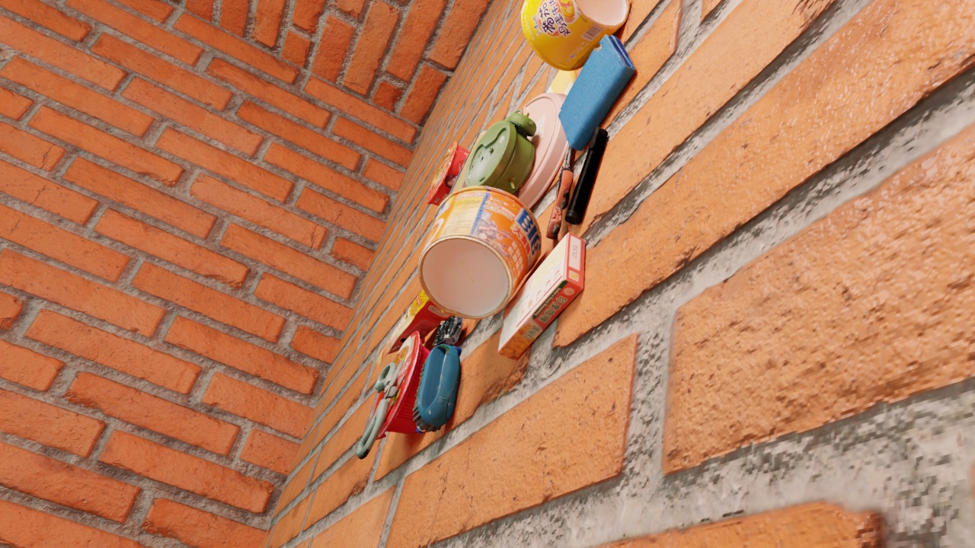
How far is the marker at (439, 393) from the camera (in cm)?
109.8
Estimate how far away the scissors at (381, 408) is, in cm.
113.7
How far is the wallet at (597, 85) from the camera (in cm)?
94.1
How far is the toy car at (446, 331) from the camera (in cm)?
114.7
